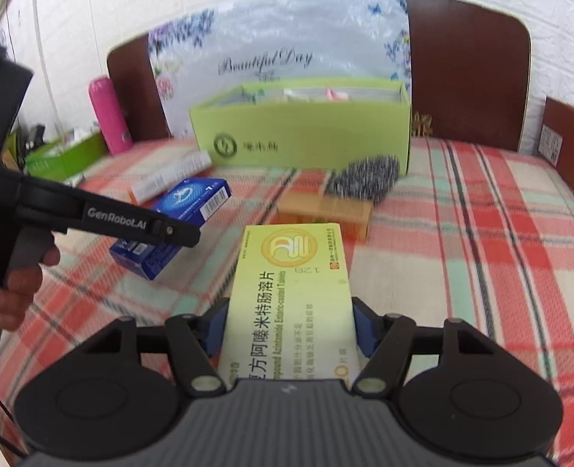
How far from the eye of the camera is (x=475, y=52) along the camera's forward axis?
0.941 feet

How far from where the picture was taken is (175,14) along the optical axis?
1.299ft

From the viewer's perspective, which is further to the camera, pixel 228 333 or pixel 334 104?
pixel 334 104

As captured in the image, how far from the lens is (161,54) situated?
17.14 inches

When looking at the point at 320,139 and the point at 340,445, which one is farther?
the point at 320,139

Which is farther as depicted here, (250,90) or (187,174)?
(250,90)

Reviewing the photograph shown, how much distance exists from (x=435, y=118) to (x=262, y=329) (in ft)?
1.402

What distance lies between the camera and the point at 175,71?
452mm

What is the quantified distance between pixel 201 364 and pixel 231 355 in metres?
0.049

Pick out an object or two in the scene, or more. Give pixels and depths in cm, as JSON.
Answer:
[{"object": "yellow tablet box", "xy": [290, 292], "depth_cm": 13.3}]

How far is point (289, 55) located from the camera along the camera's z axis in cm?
39.0

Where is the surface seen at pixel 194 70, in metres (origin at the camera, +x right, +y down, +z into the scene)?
(-0.175, -0.306, 0.446)

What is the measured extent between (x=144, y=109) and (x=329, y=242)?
58.6 cm

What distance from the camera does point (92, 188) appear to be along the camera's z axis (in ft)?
1.341

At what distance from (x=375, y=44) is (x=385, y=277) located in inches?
13.75

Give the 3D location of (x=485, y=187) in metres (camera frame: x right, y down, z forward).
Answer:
(0.239, -0.056, 0.274)

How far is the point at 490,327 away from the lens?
0.503 ft

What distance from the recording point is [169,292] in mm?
217
